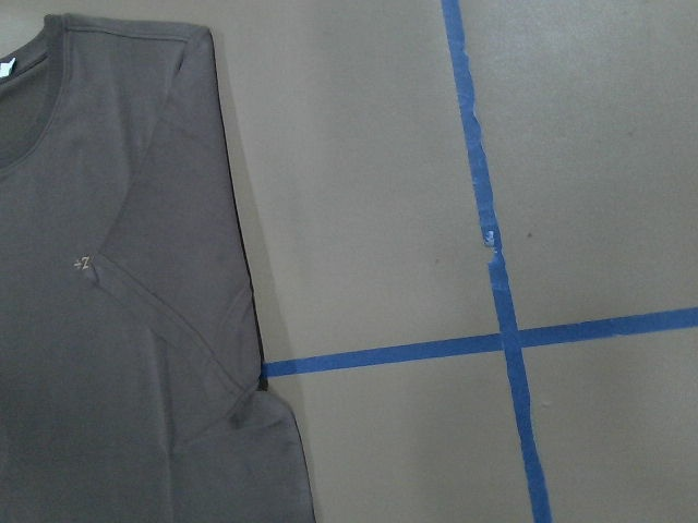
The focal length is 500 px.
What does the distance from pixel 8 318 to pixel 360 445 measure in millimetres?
320

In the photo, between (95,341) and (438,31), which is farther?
(95,341)

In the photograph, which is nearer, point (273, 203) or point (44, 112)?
point (273, 203)

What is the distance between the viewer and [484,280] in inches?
11.59

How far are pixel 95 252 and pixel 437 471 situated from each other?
11.73 inches

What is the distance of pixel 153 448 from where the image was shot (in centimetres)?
36.6

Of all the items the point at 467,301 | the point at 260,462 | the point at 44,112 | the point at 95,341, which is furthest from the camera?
the point at 44,112

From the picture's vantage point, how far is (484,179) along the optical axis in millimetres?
297

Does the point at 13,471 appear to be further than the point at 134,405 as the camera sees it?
Yes

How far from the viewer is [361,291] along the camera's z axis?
1.049 ft

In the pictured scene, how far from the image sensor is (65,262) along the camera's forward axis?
404 millimetres

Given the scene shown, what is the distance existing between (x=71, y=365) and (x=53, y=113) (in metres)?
0.21

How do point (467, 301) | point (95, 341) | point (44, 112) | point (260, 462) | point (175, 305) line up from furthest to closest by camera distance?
point (44, 112) > point (95, 341) > point (175, 305) > point (260, 462) > point (467, 301)

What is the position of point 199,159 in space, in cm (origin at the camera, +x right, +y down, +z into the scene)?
(-10.8, -7.1, 35.9)

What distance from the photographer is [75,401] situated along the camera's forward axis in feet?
1.29

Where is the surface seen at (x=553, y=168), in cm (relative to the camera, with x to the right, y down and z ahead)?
(11.4, -5.2, 28.4)

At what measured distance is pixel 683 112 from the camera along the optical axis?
0.26 metres

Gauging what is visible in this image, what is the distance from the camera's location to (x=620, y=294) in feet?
0.89

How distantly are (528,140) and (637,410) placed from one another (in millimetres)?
158

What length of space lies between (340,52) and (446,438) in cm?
25.2

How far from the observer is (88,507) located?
1.265 ft

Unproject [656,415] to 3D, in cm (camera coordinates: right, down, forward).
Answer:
(16.0, 8.2, 26.3)

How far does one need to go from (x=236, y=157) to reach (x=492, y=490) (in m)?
0.27
